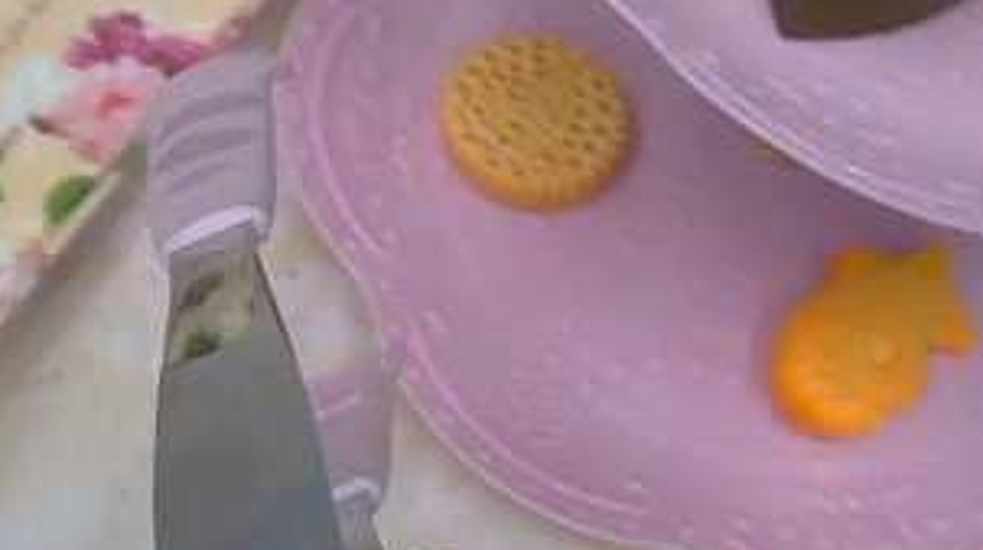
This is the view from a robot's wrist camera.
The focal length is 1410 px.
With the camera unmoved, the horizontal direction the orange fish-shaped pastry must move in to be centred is left.
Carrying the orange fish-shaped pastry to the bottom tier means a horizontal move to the left in the frame.
